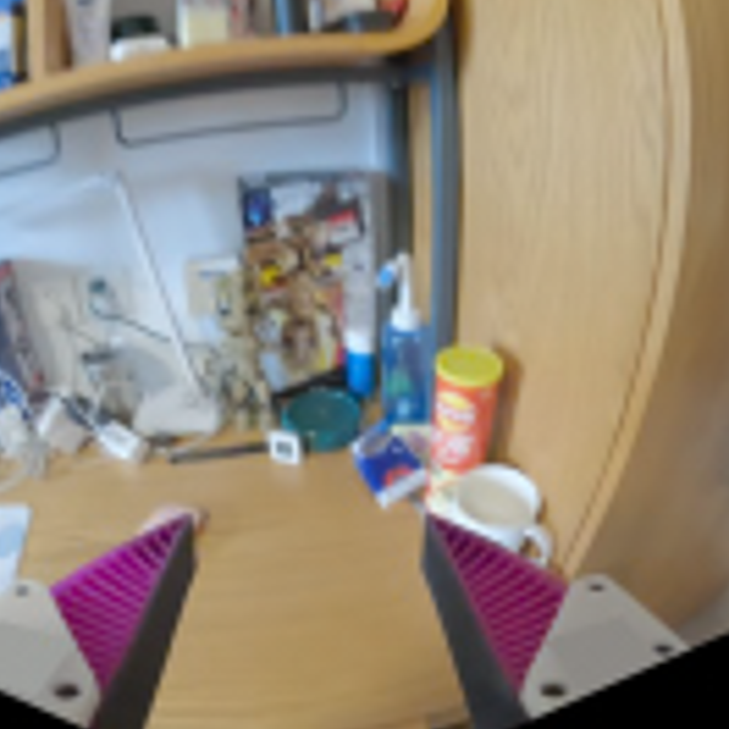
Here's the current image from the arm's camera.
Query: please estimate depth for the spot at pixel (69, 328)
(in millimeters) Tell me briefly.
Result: Close to 737 mm.
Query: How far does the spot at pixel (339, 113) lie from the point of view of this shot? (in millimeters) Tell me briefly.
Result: Close to 691 mm.
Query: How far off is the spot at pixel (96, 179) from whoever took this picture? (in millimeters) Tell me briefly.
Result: The depth is 570 mm.
